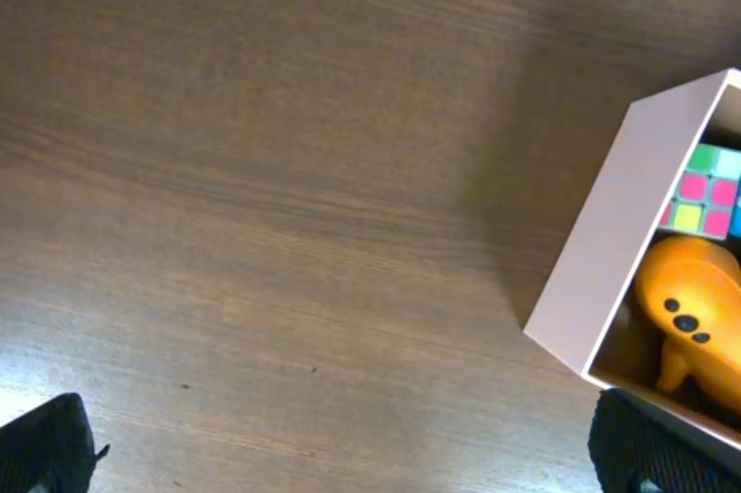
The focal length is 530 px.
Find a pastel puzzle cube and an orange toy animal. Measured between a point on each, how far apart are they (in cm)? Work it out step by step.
Pastel puzzle cube: pixel (696, 214), depth ≈ 32.9 cm
Orange toy animal: pixel (736, 345), depth ≈ 32.1 cm
Gap across the image ≈ 8.4 cm
Depth gap = 32.9 - 32.1 = 0.8 cm
Total distance = √(gap across the image² + depth gap²) = √(8.4² + 0.8²) = 8.4 cm
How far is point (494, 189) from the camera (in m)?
0.387
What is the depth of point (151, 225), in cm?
39.5
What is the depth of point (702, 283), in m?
0.322
